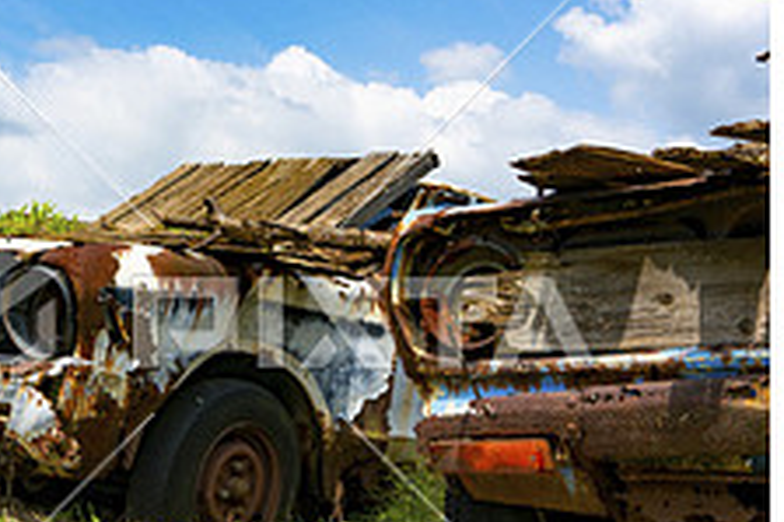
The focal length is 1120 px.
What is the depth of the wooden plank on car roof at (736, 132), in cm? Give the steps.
Edges: (710, 131), (770, 134)
Real size ≈ 16.1 cm
Size in pixels = √((770 - 710)² + (134 - 131)²) = 60 px
Depth = focal length · real size / size in pixels = 1120 · 16.1 / 60 = 300.5 cm
